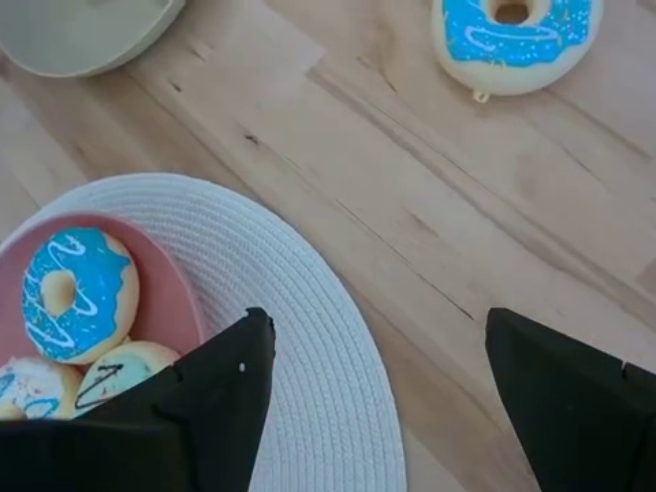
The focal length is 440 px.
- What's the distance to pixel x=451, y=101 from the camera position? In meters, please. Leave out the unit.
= 0.249
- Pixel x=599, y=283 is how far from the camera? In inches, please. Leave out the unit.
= 8.4
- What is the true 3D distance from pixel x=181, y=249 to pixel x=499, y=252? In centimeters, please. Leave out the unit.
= 19.4
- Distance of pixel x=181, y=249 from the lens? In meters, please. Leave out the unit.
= 0.289
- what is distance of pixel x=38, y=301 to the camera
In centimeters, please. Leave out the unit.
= 27.6
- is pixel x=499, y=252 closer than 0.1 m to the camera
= No.
